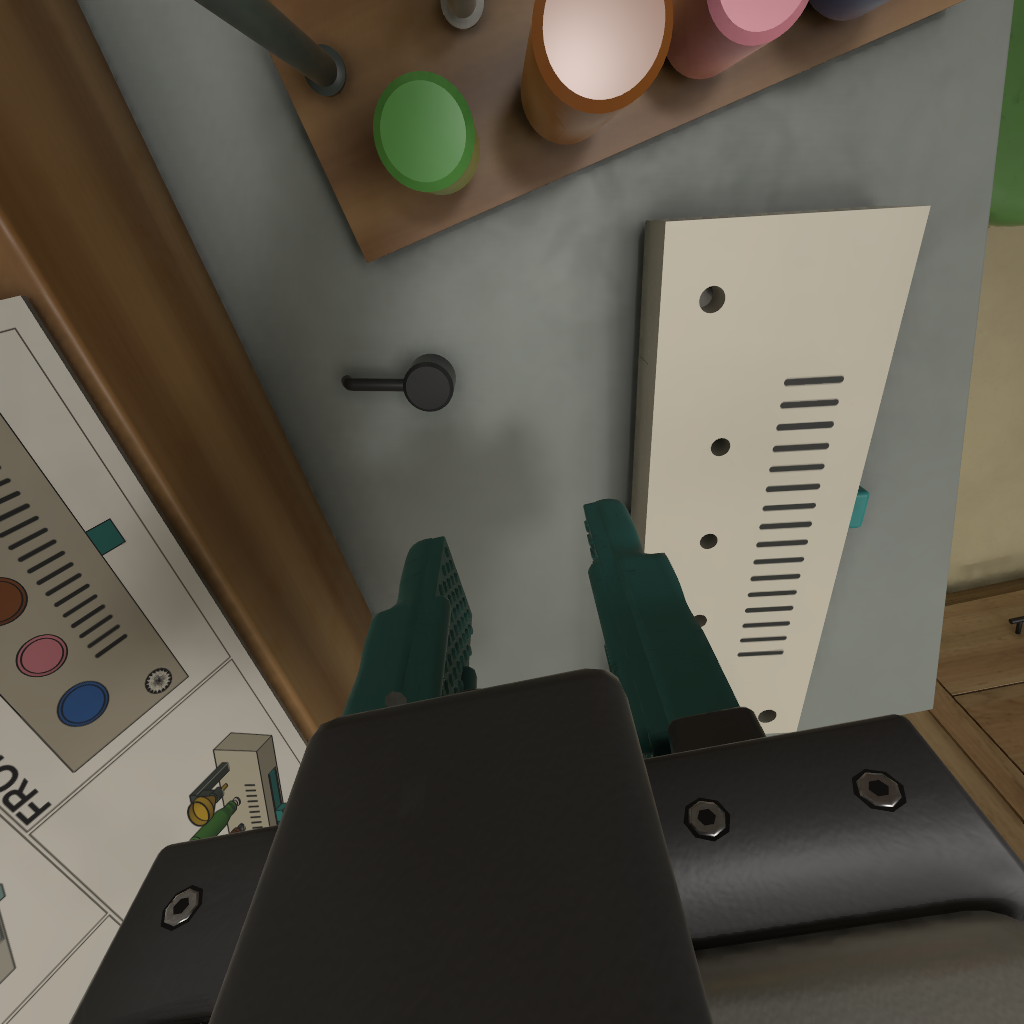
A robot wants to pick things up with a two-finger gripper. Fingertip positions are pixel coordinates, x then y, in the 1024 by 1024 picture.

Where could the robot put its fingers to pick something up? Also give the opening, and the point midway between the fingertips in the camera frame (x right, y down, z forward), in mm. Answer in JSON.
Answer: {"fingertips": [[407, 345], [422, 415]], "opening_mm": 41, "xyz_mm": [-56, -75, 330]}

